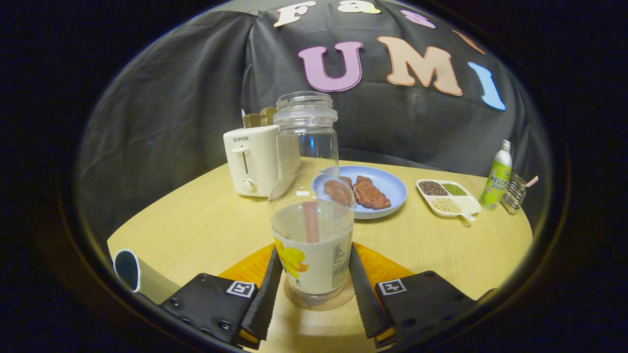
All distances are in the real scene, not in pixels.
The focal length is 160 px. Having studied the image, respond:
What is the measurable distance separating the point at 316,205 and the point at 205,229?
0.302 m

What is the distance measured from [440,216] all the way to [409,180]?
6.61 inches

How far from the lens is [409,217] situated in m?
0.252

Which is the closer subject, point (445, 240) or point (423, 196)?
point (445, 240)

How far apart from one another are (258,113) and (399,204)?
33.90 inches

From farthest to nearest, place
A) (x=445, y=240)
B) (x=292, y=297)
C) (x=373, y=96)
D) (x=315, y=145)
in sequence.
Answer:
1. (x=373, y=96)
2. (x=445, y=240)
3. (x=292, y=297)
4. (x=315, y=145)

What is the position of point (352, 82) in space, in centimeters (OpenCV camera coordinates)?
(14.5, -48.7, 53.7)

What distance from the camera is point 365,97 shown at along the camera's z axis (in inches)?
21.96

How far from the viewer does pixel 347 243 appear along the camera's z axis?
104 mm

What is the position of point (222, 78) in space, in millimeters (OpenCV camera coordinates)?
(-478, -609, 526)

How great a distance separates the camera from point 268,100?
2.387 feet

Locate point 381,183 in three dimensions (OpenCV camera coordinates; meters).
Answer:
(0.150, 0.001, 0.357)

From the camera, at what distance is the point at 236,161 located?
0.323 metres

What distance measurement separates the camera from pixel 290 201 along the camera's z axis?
9.3 cm

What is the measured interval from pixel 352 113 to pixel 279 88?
0.416m

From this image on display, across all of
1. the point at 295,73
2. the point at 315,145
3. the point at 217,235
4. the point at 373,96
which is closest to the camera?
the point at 315,145

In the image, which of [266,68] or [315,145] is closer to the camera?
[315,145]

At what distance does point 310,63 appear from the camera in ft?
1.787

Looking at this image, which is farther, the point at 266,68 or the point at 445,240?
the point at 266,68

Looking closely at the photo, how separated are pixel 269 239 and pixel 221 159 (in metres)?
0.628

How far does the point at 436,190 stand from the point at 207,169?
2.745ft

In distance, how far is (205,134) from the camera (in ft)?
1.827

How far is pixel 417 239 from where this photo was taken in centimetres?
20.7
